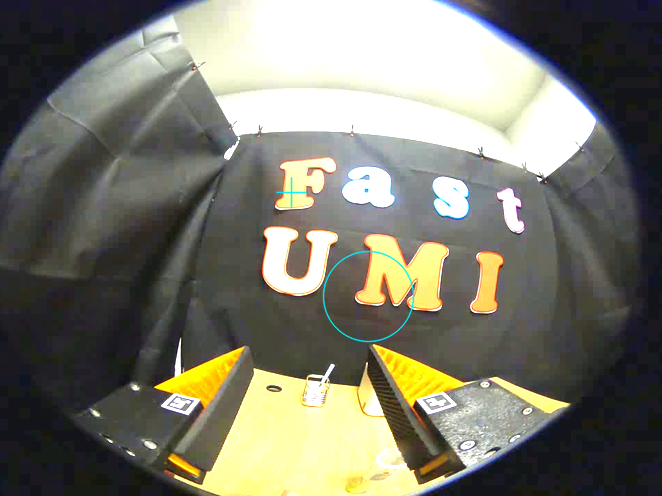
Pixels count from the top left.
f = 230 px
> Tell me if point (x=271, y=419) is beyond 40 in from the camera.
No.
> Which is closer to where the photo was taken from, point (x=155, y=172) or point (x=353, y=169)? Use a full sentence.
Weighing point (x=155, y=172) against point (x=353, y=169) for camera distance, the nearer is point (x=155, y=172).
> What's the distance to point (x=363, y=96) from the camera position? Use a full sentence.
From where the picture was taken, point (x=363, y=96) is about 51.8 in away.
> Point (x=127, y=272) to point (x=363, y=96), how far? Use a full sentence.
The distance separating point (x=127, y=272) and point (x=363, y=96) is roughly 73.2 in.
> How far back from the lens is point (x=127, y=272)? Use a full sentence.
Point (x=127, y=272) lies at roughly 20.4 in from the camera.
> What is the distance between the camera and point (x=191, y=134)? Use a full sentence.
From the lens, point (x=191, y=134) is about 28.3 in away.
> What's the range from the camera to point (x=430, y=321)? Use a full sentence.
Looking through the camera, point (x=430, y=321) is about 30.5 in away.
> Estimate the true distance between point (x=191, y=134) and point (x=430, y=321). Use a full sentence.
The Euclidean distance from point (x=191, y=134) to point (x=430, y=321) measures 52.2 in.
